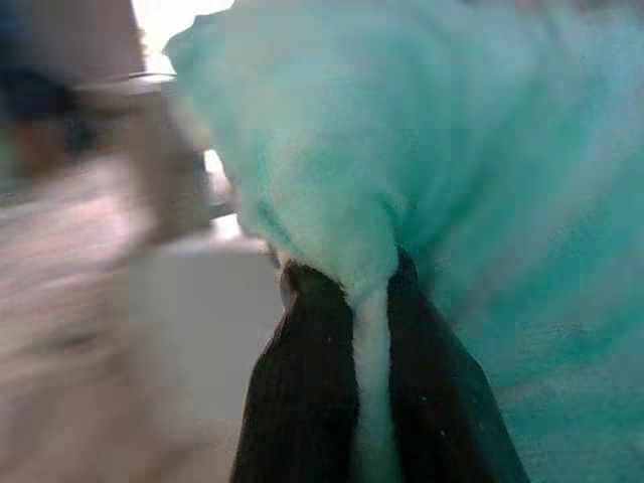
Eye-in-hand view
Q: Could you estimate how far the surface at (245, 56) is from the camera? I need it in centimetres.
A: Approx. 10.6cm
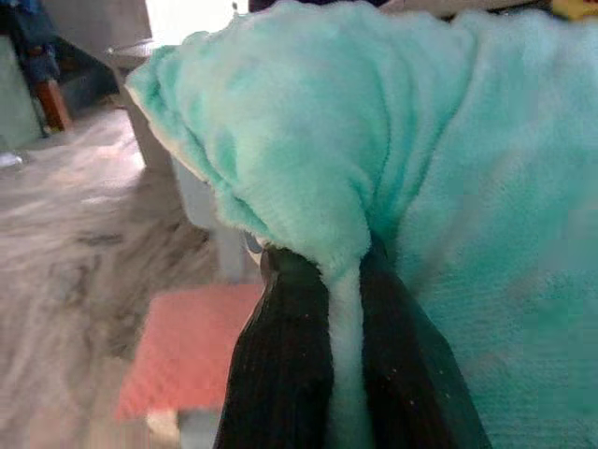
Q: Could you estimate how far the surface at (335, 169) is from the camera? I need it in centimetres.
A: Approx. 7.9cm
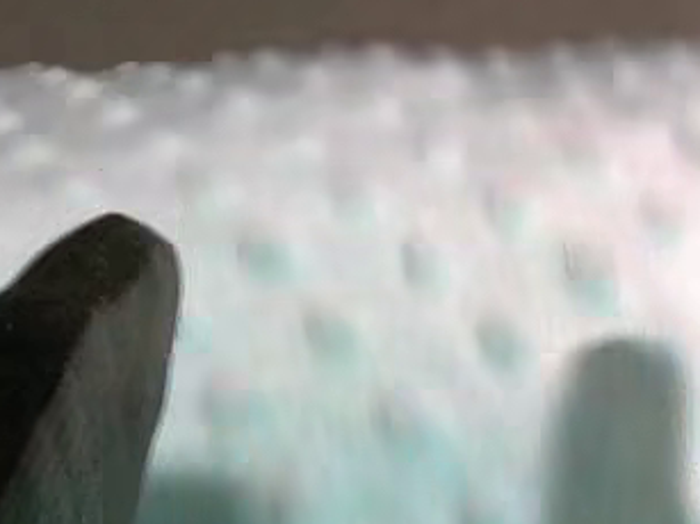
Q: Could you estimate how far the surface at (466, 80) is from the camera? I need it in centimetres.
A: Approx. 17.9cm
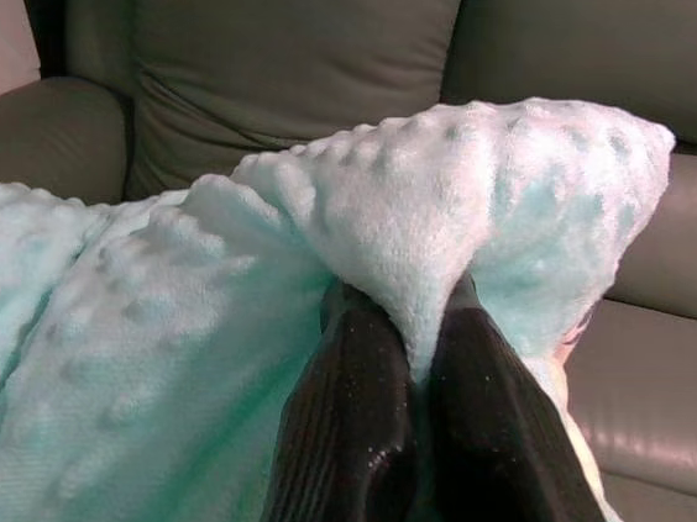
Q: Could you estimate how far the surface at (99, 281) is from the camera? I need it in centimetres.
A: Approx. 13.2cm
